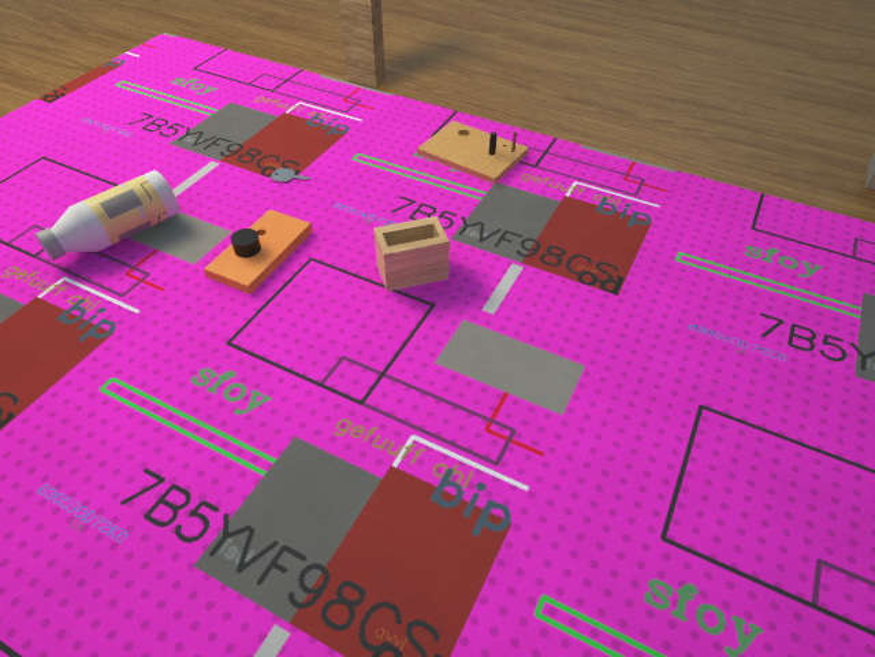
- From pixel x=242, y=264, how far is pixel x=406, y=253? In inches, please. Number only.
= 7
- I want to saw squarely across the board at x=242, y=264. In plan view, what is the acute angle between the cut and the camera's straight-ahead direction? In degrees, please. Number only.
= 64
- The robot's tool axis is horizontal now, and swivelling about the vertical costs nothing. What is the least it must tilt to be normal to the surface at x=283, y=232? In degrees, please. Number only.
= 90
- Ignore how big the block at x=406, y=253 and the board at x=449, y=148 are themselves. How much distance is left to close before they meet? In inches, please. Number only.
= 6
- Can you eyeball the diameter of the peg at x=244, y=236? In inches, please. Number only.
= 1
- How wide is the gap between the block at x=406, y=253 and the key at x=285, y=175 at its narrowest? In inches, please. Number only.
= 7
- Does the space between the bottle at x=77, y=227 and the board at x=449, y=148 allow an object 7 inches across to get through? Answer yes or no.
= Yes.
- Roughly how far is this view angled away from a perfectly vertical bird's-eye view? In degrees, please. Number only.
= 42
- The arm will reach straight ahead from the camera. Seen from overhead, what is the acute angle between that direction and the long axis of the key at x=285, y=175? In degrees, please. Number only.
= 79
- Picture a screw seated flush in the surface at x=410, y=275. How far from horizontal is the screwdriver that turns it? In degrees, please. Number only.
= 0
